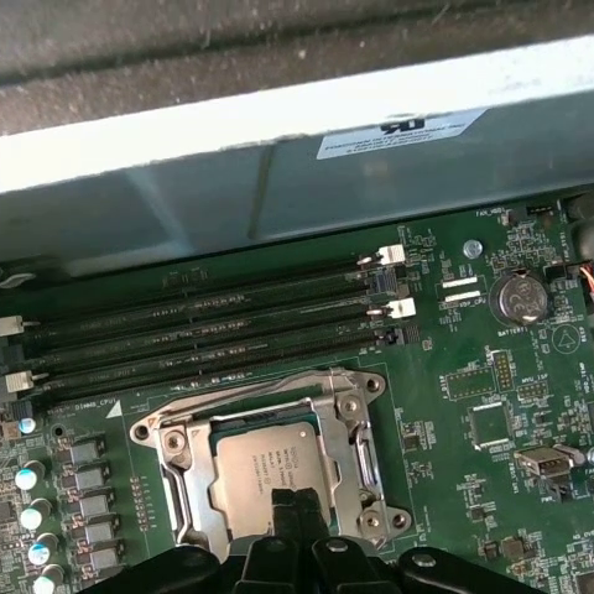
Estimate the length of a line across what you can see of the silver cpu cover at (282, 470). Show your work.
Physical size ~ 8.2 cm
Edges: (168, 493), (375, 453)
Apparent size = sqrt((375 - 168)**2 + (493 - 453)**2) = 211 px
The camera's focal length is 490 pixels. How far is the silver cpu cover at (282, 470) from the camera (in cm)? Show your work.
Distance = focal length * physical size / apparent size = 490 * 8.2 / 211 = 19.0 cm
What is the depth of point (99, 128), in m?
0.047
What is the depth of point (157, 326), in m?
0.193
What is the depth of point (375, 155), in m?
0.104
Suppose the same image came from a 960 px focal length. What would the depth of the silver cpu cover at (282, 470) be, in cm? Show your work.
Distance = focal length * physical size / apparent size = 960 * 8.2 / 211 = 37.3 cm
